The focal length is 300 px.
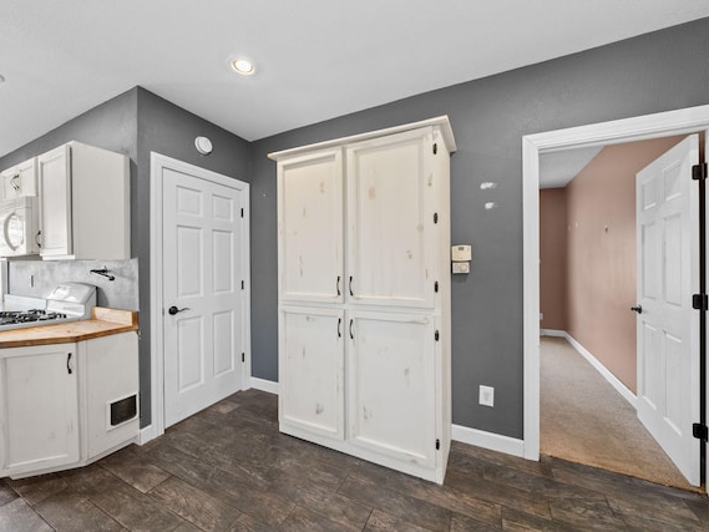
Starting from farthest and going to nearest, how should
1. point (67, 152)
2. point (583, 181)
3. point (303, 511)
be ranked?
1. point (583, 181)
2. point (67, 152)
3. point (303, 511)

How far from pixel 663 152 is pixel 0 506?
15.8 feet

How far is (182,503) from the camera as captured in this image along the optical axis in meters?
1.62

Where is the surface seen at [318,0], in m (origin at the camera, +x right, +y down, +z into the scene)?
(-0.18, -1.32, 1.48)

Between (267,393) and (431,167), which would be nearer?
(431,167)

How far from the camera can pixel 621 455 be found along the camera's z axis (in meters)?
1.99

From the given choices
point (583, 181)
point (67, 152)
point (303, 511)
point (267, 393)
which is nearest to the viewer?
point (303, 511)

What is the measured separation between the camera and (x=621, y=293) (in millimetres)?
3092

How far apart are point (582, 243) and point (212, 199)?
486cm

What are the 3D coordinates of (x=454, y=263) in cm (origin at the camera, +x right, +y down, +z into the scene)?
(72, -2, 215)

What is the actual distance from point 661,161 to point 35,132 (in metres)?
5.37

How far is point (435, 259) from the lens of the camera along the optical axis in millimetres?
1727

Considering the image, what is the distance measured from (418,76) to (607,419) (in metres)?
3.09

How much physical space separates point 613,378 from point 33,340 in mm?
4877

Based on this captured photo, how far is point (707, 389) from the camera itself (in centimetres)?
163

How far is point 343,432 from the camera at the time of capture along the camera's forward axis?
203 cm

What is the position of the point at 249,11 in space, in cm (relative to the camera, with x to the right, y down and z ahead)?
(-54, -132, 155)

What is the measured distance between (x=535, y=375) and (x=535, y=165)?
1375mm

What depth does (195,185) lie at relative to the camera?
257 cm

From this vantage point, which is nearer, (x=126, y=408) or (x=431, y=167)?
(x=431, y=167)

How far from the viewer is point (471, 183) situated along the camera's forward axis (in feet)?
7.02

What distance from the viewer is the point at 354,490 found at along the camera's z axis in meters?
1.71

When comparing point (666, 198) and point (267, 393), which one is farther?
point (267, 393)
